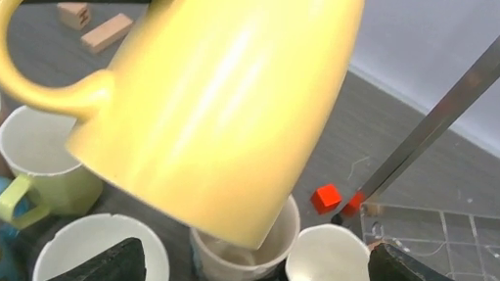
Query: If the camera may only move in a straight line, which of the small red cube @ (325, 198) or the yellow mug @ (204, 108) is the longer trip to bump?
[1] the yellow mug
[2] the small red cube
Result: 2
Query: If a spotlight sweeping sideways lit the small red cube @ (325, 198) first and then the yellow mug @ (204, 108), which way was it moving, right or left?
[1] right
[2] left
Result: 2
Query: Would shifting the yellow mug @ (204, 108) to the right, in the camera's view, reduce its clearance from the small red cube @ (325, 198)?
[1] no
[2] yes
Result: 2
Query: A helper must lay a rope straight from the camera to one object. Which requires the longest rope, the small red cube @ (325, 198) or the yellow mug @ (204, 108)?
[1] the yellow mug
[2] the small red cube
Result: 2
